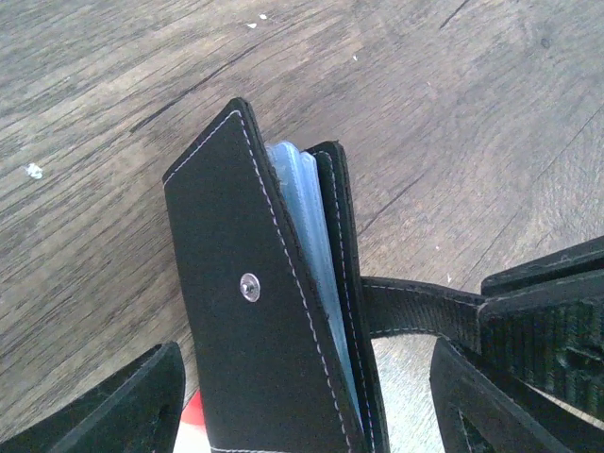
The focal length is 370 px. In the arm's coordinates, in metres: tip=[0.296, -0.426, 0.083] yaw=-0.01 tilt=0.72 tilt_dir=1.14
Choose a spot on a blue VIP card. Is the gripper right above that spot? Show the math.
Blue VIP card: at (294, 165)
Spot straight below the gripper: (308, 364)
Gap right in the image ~ -0.003 m
Gap up in the image ~ 0.055 m
Image right, in the arm's axes = (cos(yaw), sin(yaw)) = (cos(-0.01), sin(-0.01)) = (1.000, -0.010)
Image up, in the arm's axes = (-sin(yaw), cos(yaw)) = (0.010, 1.000)
Move = gap right * image right + gap up * image up = -0.003 * (1.000, -0.010) + 0.055 * (0.010, 1.000) = (-0.002, 0.055) m
New position = tip + move = (0.296, -0.426) + (-0.002, 0.055) = (0.294, -0.371) m
Length of the move = sqrt((-0.002)**2 + 0.055**2) = 0.055 m
Lined up (within 0.02 m)? 0.055 >= 0.02, so no
